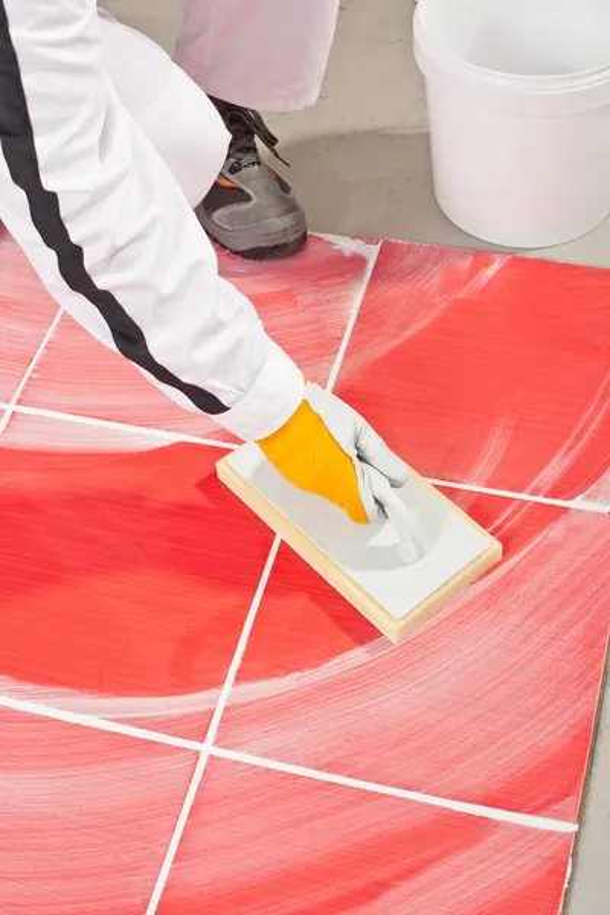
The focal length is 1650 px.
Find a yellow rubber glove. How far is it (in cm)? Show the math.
Pixel: (337, 458)
Opposite edges: (288, 420), (400, 508)
Size in pixels = √((400 - 288)² + (508 - 420)²) = 142 px
True size ≈ 14.3 cm
Depth = focal length · true size / size in pixels = 1650 · 14.3 / 142 = 166.2 cm
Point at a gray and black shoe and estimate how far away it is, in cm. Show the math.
Pixel: (252, 195)
Opposite edges: (234, 105), (264, 260)
Size in pixels = √((264 - 234)² + (260 - 105)²) = 158 px
True size ≈ 20.5 cm
Depth = focal length · true size / size in pixels = 1650 · 20.5 / 158 = 214.1 cm
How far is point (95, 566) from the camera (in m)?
1.83
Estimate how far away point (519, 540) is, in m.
1.81
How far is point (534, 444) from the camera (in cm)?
190.6
